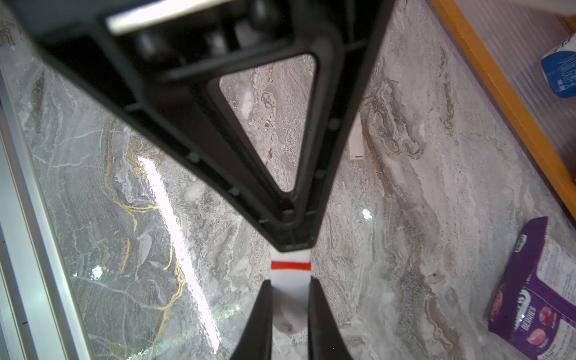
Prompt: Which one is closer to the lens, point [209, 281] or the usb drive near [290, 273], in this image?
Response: I'd say the usb drive near [290, 273].

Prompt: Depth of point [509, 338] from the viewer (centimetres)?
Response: Estimated at 20.7cm.

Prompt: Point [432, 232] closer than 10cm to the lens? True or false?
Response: false

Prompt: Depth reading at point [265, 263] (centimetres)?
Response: Depth: 21.4cm.

